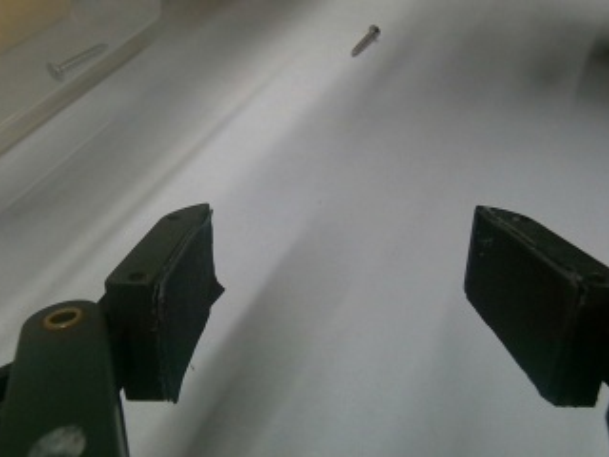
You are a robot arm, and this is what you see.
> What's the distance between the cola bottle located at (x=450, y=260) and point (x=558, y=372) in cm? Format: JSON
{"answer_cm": null}
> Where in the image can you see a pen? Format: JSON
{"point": null}
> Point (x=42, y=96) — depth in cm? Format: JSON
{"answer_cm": 17.4}
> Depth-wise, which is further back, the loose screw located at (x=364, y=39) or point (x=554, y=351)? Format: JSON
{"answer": "loose screw located at (x=364, y=39)"}
